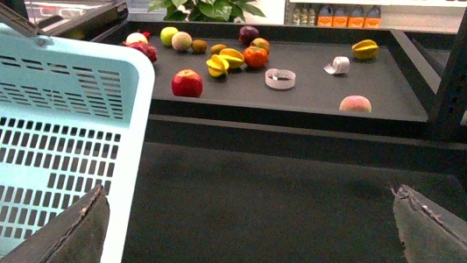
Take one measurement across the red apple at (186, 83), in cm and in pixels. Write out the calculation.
Actual size: about 9.0 cm
Endpoints: (172, 83), (201, 83)
Apparent size = 201 - 172 = 29 px
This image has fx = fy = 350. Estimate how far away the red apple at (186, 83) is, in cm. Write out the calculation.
Depth = focal length * actual size / apparent size = 350 * 9.0 / 29 = 108.6 cm
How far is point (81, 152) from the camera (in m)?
0.54
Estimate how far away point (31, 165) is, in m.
0.53
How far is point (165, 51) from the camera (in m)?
1.45
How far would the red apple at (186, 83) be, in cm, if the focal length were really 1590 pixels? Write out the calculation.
Depth = focal length * actual size / apparent size = 1590 * 9.0 / 29 = 493.4 cm
